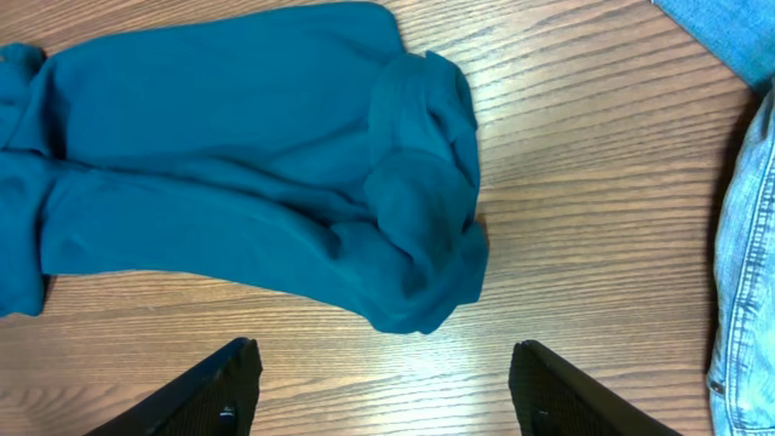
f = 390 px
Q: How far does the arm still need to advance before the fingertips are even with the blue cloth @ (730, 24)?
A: Roughly 21.7 centimeters ahead of the tips.
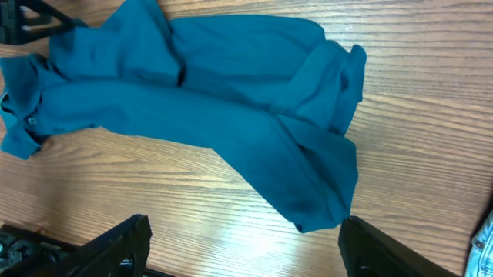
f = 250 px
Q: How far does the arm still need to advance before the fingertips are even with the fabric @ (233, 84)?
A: Roughly 29.3 centimeters ahead of the tips.
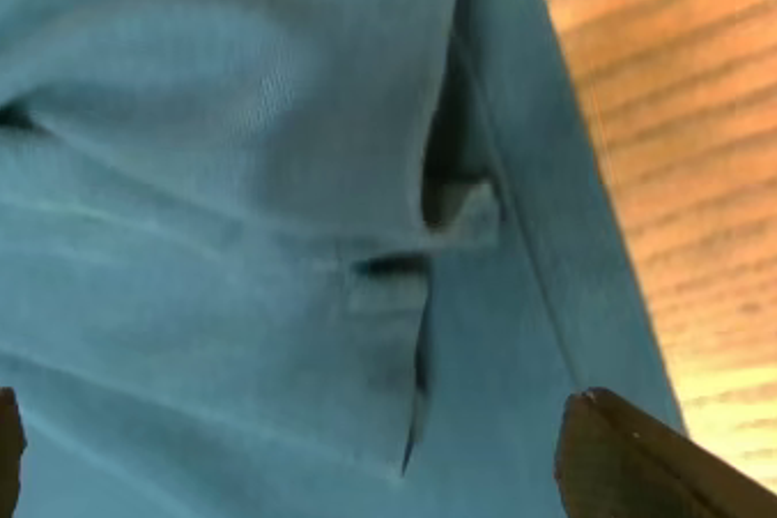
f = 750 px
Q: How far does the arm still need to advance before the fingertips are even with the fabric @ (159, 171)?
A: Roughly 11.6 centimeters ahead of the tips.
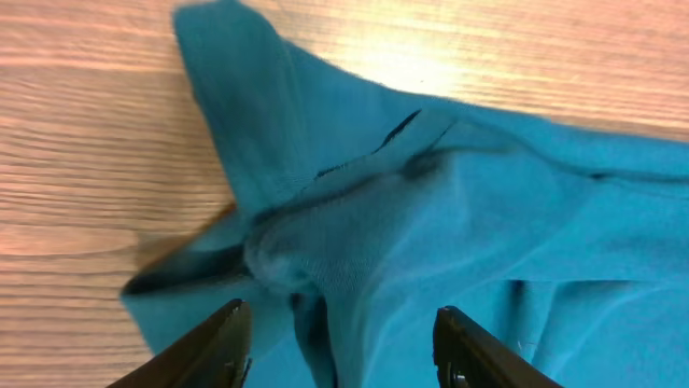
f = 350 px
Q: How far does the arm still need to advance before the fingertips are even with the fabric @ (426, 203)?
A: Roughly 9.1 centimeters ahead of the tips.
